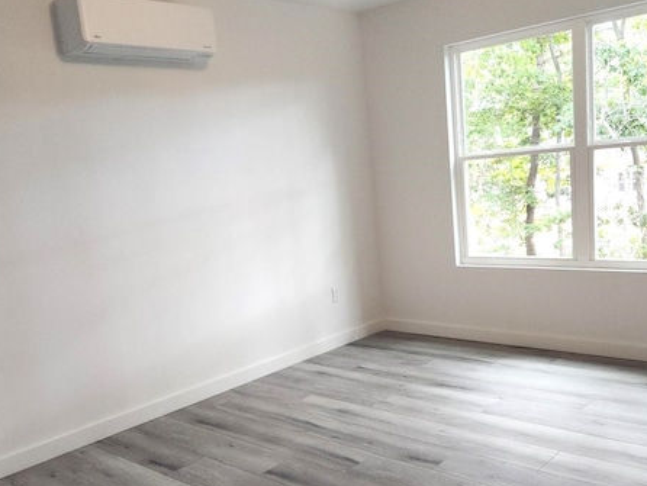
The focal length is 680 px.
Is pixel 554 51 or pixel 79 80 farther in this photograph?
pixel 554 51

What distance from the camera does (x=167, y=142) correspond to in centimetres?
382

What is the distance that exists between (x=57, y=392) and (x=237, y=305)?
1.24 meters

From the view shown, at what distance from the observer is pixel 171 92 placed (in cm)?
384

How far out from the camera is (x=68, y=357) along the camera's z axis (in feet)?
11.1

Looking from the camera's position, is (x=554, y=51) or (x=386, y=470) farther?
(x=554, y=51)

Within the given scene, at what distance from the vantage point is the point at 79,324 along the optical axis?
3410 millimetres

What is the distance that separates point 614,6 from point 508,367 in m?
2.16

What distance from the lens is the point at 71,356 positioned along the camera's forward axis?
3381mm

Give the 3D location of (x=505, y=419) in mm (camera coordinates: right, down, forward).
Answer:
(892, 868, 3293)

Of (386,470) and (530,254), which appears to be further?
(530,254)

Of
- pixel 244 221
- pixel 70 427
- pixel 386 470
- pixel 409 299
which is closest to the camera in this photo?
pixel 386 470

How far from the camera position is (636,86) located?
3998mm

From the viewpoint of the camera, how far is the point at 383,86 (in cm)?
504

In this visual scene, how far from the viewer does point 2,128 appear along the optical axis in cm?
314

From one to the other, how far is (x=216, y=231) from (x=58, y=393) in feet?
4.26

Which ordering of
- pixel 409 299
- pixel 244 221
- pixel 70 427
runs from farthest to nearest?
pixel 409 299 > pixel 244 221 > pixel 70 427

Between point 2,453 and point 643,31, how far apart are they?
4051 mm

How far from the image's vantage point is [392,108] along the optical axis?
16.5 ft

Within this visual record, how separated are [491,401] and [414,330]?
5.19 ft

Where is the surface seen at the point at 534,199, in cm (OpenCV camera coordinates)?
(138, -28, 449)

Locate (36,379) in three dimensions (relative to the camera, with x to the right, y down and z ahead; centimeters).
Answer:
(-139, 66, 324)

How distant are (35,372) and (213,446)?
36.7 inches
